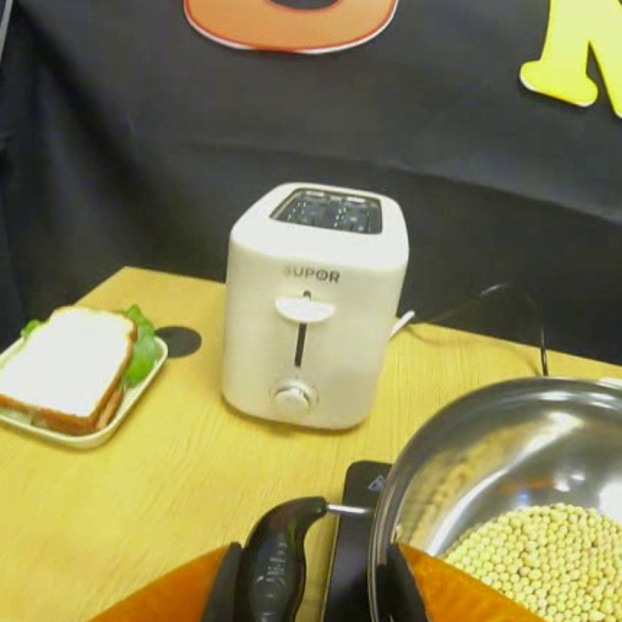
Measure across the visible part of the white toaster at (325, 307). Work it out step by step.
Actual size ≈ 10.9 cm
Opposite edges: (226, 293), (395, 317)
Apparent size = √((395 − 226)² + (317 − 293)²) = 171 px
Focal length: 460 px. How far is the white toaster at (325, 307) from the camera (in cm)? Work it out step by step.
Depth = focal length × actual size ÷ apparent size = 460 × 10.9 ÷ 171 = 29.3 cm
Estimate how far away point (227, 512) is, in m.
0.260
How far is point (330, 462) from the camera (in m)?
0.316
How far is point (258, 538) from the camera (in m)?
0.140
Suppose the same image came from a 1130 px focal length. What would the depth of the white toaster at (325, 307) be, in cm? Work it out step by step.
Depth = focal length × actual size ÷ apparent size = 1130 × 10.9 ÷ 171 = 72.0 cm
